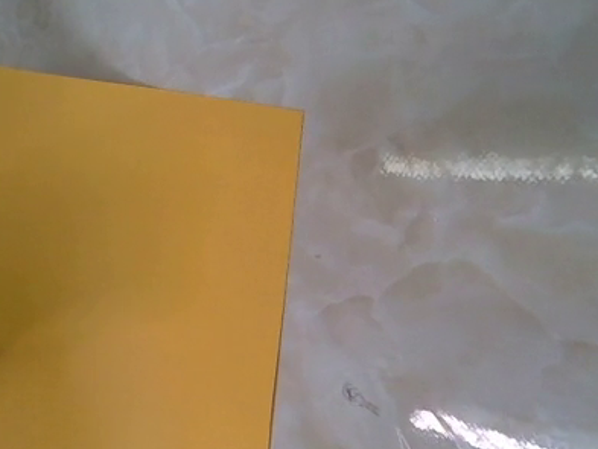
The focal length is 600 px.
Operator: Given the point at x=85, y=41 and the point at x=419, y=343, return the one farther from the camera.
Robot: point at x=85, y=41
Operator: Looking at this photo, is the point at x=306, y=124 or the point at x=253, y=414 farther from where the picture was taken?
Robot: point at x=253, y=414
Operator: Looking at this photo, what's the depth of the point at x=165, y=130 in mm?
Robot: 216
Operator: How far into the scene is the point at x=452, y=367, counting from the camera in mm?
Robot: 147
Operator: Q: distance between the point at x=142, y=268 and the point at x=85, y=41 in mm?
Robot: 104
